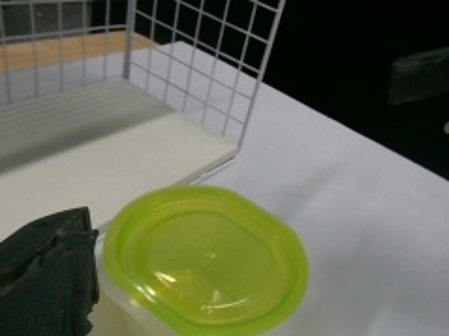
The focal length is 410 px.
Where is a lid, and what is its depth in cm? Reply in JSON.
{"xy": [205, 258], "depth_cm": 21.5}
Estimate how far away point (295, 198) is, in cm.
38.1
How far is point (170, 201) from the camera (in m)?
0.233
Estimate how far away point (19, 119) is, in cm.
32.5
